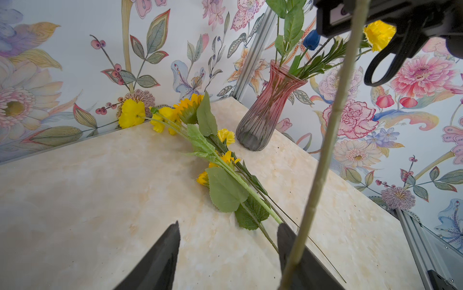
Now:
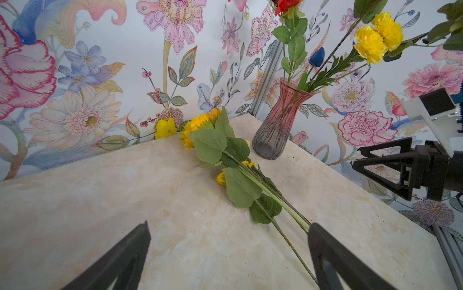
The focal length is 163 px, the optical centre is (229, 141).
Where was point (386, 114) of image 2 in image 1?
[370, 105]
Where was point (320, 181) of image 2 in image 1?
[303, 172]
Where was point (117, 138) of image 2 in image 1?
[63, 130]
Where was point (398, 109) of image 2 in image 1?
[382, 100]
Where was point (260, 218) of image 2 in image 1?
[246, 223]
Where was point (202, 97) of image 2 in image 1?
[178, 77]
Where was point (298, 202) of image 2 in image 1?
[284, 198]
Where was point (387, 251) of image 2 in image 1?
[363, 242]
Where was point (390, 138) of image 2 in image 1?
[371, 129]
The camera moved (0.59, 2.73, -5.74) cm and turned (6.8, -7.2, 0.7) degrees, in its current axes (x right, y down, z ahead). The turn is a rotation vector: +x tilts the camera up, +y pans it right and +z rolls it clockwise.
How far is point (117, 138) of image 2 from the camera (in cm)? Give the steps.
Match in image 1: (63, 130)
Lens distortion: small
Without the rotation = (63, 130) rotated by (-6.8, 7.2, -0.7) degrees = (100, 151)
Parallax in x = 100 - 117 = -17 px
Pixels from centre = 100 - 229 = -129 px
Depth = (focal length × move right - pixels from centre × move ahead) / parallax = (163 × 0.59 - (-129) × (-5.74)) / (-17) = (96.17 - 740.46) / (-17) = -644.29 / (-17) = 37.9 cm
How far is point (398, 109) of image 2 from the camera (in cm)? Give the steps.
Match in image 1: (382, 100)
Lens distortion: small
Without the rotation = (382, 100) rotated by (-6.8, 7.2, -0.7) degrees = (421, 114)
Parallax in x = 421 - 398 = 23 px
Pixels from centre = 421 - 229 = 192 px
Depth = (focal length × move right - pixels from centre × move ahead) / parallax = (163 × 0.59 - 192 × (-5.74)) / 23 = (96.17 - (-1102.08)) / 23 = 1198.25 / 23 = 52.1 cm
